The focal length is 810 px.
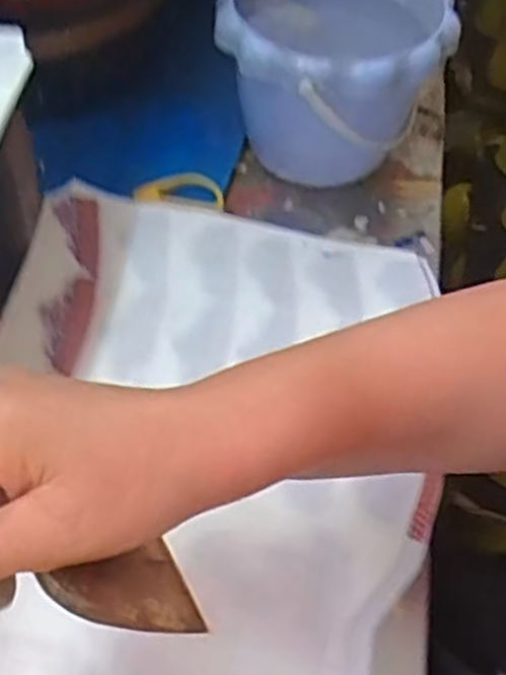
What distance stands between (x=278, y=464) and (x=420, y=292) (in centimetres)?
30.8

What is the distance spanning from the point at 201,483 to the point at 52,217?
0.32 metres

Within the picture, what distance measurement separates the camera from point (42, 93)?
639 mm

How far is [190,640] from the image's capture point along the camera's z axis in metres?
0.38

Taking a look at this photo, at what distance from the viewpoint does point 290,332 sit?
544 millimetres

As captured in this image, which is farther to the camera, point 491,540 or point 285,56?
point 491,540

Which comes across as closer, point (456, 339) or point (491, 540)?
point (456, 339)

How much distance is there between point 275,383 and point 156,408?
0.167 feet

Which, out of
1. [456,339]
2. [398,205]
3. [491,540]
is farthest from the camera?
[491,540]

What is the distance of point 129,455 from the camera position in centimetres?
26.2

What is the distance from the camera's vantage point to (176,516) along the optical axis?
0.27 meters

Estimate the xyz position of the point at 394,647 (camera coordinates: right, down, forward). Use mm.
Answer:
(74, 160, 404)

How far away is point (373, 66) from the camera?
527 mm

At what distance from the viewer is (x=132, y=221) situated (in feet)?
1.91

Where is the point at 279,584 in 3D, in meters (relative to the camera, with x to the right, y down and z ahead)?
(0.014, 0.131, 0.417)

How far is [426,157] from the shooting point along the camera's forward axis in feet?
2.18

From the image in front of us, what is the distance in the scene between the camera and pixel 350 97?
536 millimetres

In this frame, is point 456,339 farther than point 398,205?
No

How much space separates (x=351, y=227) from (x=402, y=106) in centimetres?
8.8

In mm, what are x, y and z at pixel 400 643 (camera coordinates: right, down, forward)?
(77, 159, 406)

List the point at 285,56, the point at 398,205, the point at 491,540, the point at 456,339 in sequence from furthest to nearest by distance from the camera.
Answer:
the point at 491,540 → the point at 398,205 → the point at 285,56 → the point at 456,339

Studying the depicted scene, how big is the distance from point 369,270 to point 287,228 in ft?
0.21

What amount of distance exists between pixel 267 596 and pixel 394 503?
93 millimetres
